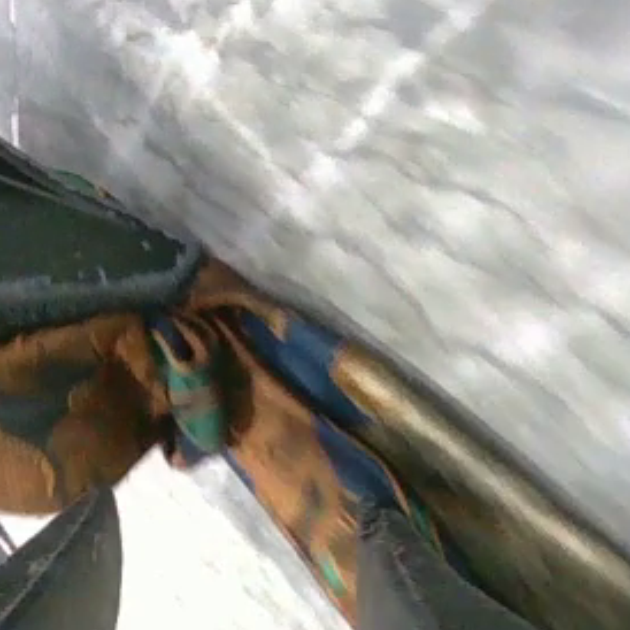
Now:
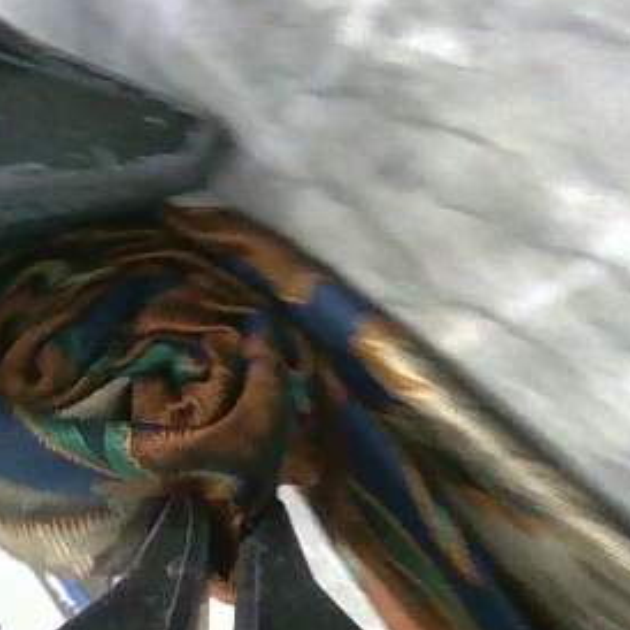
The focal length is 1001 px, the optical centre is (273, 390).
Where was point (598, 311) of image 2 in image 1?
[587, 351]
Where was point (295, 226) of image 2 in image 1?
[304, 275]
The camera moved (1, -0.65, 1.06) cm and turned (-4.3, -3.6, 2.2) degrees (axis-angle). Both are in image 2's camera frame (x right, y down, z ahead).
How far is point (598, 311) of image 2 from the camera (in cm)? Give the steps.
In image 1: (587, 351)
Lens distortion: small
With the camera's turn undone = (587, 351) rotated by (4.3, 3.6, -2.2) degrees = (657, 260)
Parallax in x = 657 - 598 = 59 px
Pixels from centre = 657 - 273 = 384 px
Depth = (focal length * move right - pixels from centre * move ahead) / parallax = (1001 * 1 - 384 * 1.06) / 59 = (1001 - 407.04) / 59 = 593.96 / 59 = 10.1 cm
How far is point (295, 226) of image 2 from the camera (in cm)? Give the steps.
In image 1: (304, 275)
Lens distortion: small
With the camera's turn undone = (304, 275) rotated by (4.3, 3.6, -2.2) degrees = (362, 195)
Parallax in x = 362 - 295 = 67 px
Pixels from centre = 362 - 273 = 89 px
Depth = (focal length * move right - pixels from centre * move ahead) / parallax = (1001 * 1 - 89 * 1.06) / 67 = (1001 - 94.34) / 67 = 906.66 / 67 = 13.5 cm
